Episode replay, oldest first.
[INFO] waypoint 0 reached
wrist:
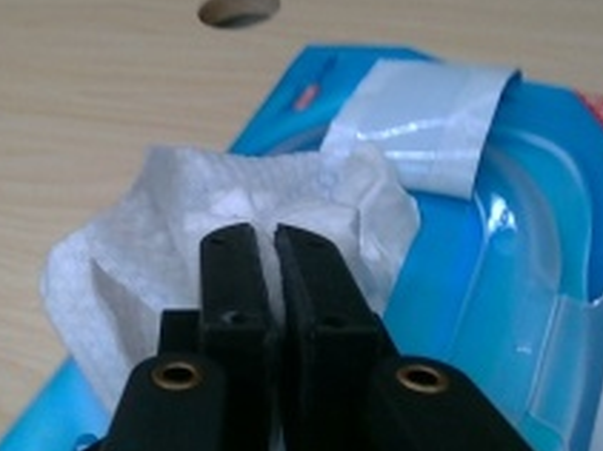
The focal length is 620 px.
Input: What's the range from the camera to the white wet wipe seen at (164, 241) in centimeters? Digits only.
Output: 11.6
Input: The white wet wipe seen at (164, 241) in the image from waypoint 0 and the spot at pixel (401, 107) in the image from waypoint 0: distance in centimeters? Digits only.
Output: 8.1
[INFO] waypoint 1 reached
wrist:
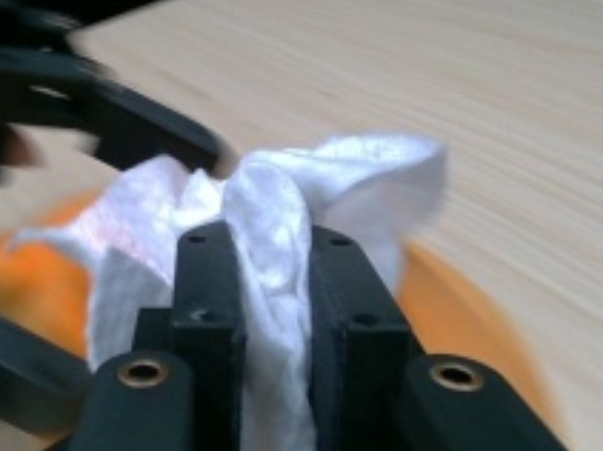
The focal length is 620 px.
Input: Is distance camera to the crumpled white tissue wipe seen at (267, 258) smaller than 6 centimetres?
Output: Nope
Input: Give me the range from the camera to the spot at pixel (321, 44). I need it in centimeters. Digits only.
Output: 46.2
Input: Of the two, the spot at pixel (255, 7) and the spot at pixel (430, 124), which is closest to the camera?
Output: spot at pixel (430, 124)
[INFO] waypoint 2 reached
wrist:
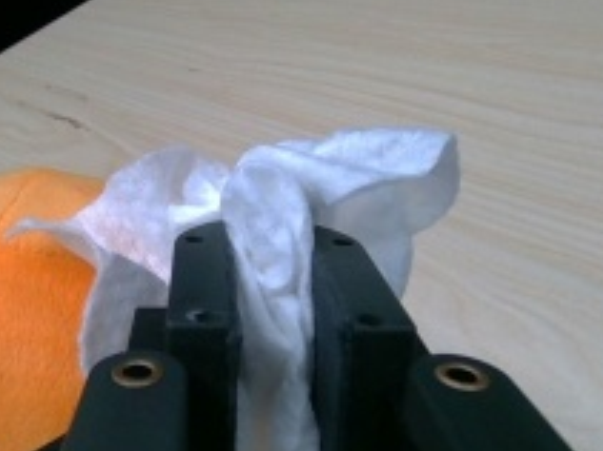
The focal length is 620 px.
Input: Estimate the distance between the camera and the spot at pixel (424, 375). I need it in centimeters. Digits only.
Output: 7.1
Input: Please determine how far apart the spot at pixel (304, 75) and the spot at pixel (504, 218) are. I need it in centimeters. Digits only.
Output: 16.6
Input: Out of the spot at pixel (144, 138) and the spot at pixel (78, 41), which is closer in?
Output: spot at pixel (144, 138)
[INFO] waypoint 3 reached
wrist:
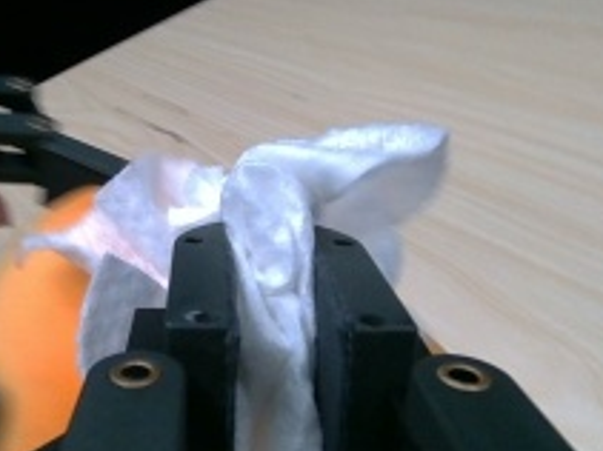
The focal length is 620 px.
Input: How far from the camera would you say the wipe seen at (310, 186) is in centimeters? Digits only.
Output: 10.0
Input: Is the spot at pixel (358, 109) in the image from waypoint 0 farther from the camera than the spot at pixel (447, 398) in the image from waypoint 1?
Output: Yep
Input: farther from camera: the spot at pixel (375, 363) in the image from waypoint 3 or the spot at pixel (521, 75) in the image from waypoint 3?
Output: spot at pixel (521, 75) in the image from waypoint 3
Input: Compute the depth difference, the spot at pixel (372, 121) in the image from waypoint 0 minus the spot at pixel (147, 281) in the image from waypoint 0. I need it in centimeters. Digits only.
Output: 6.1
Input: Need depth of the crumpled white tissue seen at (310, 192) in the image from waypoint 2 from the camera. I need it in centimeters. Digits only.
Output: 10.2
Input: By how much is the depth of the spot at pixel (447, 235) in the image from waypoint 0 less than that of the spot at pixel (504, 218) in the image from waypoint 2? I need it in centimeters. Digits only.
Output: 11.4
